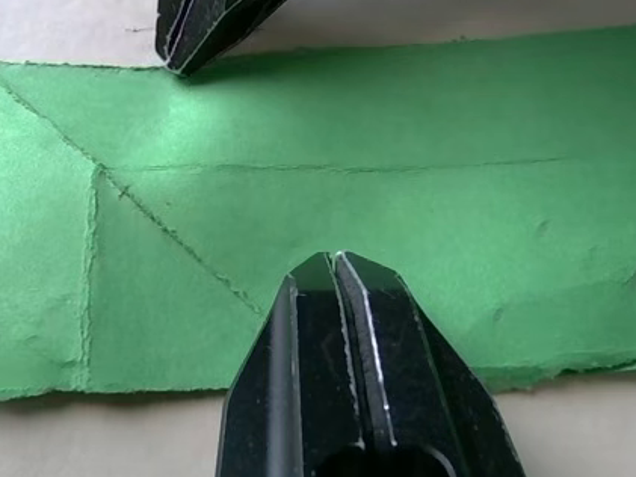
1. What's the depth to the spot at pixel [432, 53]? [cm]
Approximately 13.4 cm
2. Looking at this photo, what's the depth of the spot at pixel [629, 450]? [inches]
Approximately 3.8 in
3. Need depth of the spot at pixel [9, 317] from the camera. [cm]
Approximately 9.8 cm
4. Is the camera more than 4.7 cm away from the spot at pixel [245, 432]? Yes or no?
Yes
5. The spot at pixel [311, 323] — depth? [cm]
Approximately 7.0 cm
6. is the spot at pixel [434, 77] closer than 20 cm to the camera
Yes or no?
Yes
